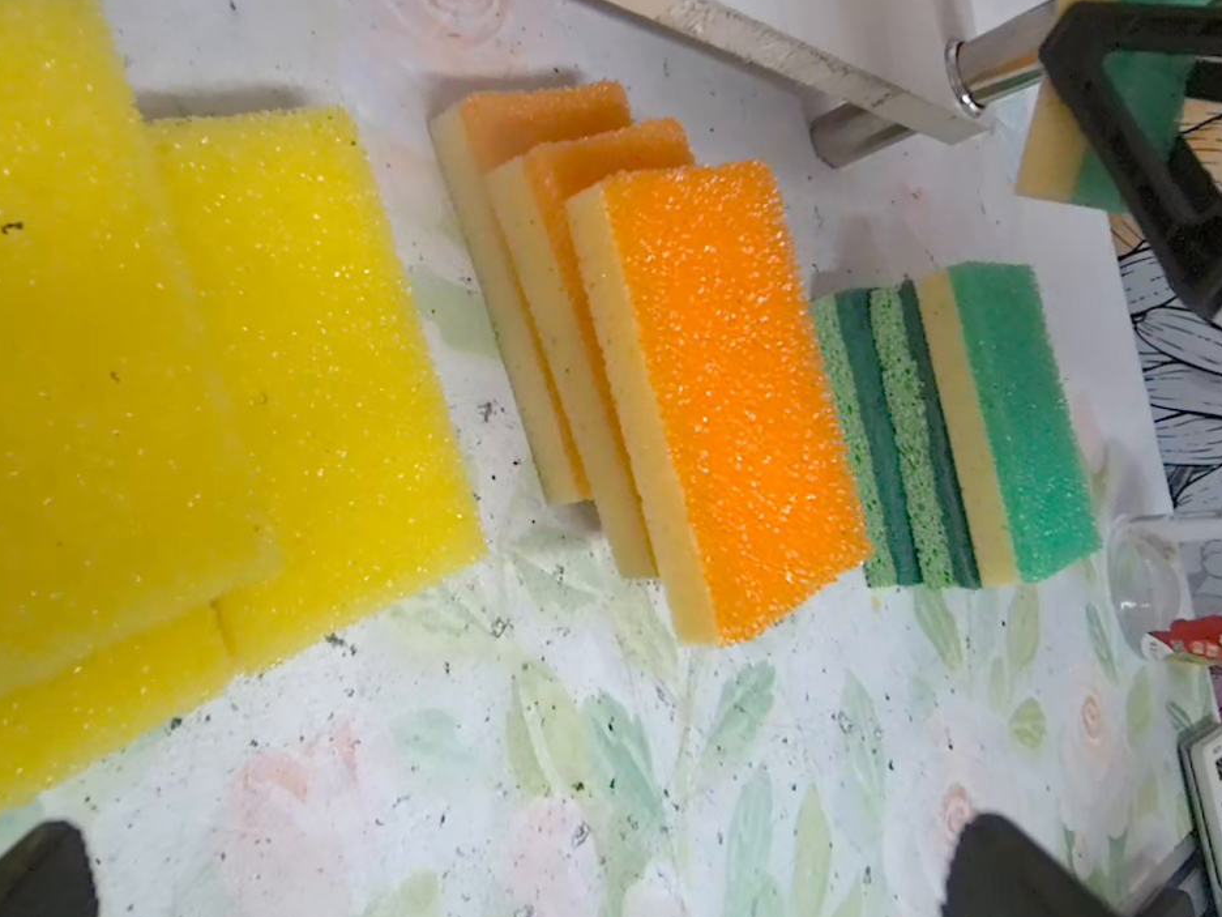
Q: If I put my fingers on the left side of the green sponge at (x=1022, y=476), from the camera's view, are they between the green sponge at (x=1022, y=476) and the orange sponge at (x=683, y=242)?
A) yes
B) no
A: A
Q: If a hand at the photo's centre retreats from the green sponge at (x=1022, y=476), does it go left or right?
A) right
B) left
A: B
